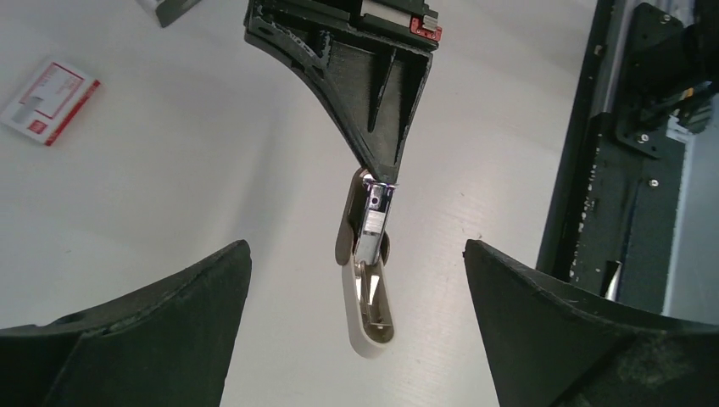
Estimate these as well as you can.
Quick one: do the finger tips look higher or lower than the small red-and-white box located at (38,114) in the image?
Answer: Lower
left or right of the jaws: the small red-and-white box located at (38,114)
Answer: Left
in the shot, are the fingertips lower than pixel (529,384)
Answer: No
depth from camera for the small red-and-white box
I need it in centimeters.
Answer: 29.5 centimetres
